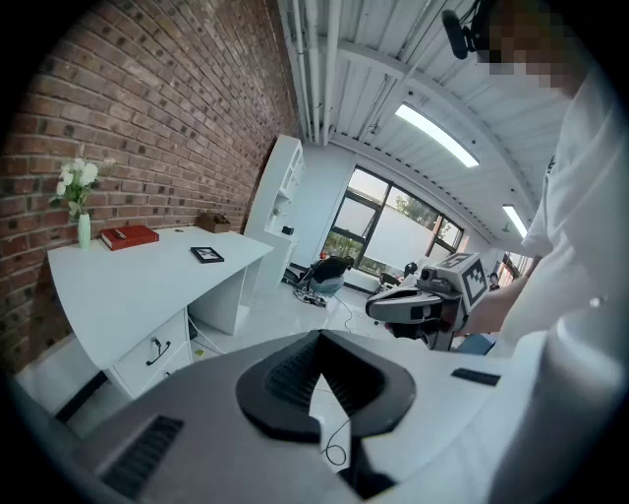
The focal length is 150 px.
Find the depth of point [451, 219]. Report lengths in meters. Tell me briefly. I'd estimate 3.13 metres.
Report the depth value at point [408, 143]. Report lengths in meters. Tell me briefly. 1.91 metres, roughly.
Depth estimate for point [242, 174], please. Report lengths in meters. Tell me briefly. Estimated at 1.28 metres.
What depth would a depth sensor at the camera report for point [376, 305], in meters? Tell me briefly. The camera is 0.19 metres from point [376, 305].
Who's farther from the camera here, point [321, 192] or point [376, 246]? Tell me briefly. The farther one is point [376, 246].
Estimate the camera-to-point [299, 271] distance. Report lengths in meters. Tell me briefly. Roughly 3.09 metres from the viewpoint.
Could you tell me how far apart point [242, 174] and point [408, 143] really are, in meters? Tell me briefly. The distance is about 2.59 metres.
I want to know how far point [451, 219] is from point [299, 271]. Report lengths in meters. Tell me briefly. About 4.20 metres, straight-line.
